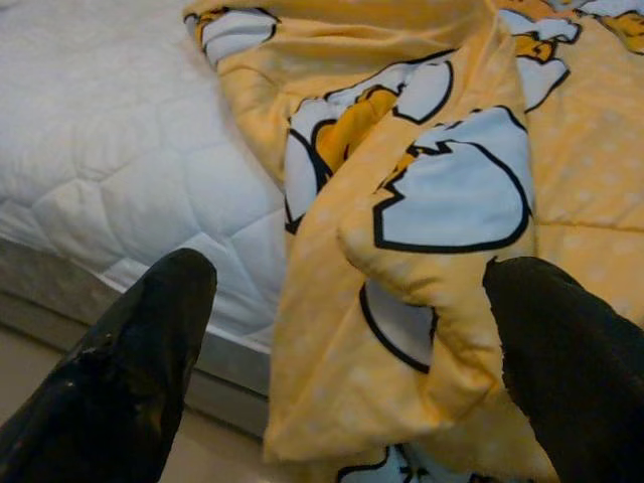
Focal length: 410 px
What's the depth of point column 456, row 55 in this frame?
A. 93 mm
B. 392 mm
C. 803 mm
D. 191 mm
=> B.
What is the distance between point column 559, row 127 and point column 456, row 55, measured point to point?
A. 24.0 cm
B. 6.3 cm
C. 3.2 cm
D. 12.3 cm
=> D.
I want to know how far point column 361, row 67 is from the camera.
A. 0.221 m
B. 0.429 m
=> B.
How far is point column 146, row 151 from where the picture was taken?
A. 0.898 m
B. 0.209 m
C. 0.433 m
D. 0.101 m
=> C.
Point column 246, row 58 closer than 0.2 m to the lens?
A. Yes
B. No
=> B.
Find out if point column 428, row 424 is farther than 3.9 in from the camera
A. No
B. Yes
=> B.
